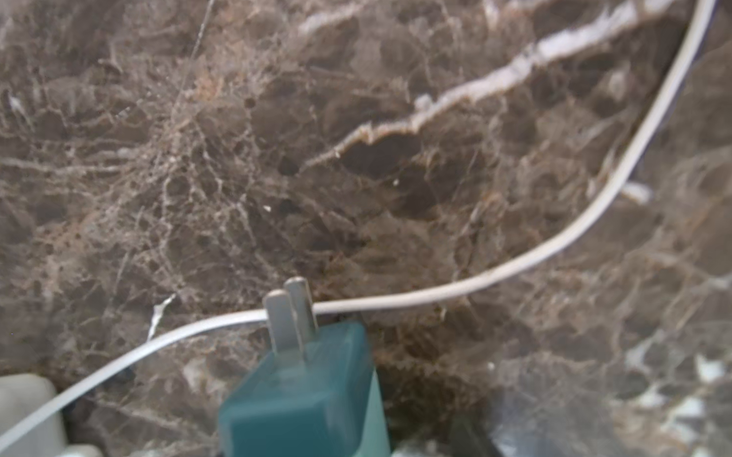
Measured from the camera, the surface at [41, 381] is 4.2 inches away.
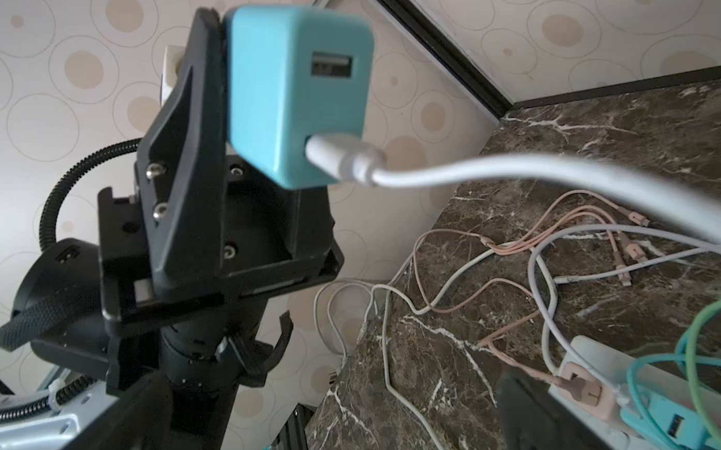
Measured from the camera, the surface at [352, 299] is 29.5 inches away.
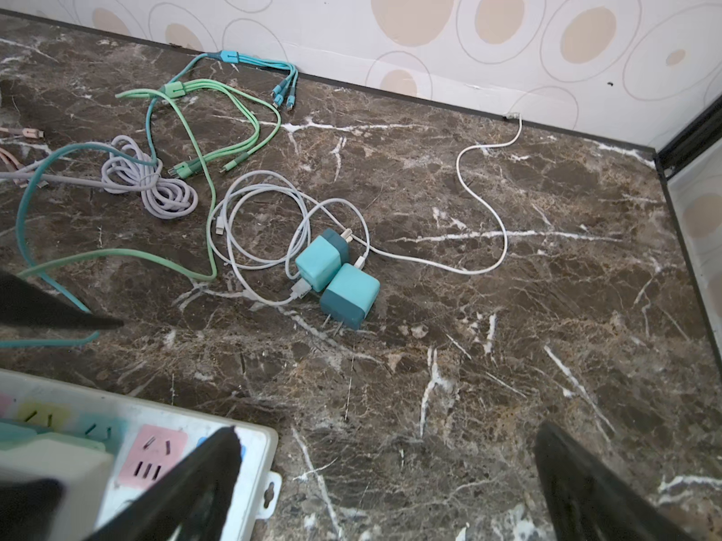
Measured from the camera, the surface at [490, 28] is 14.5 inches away.
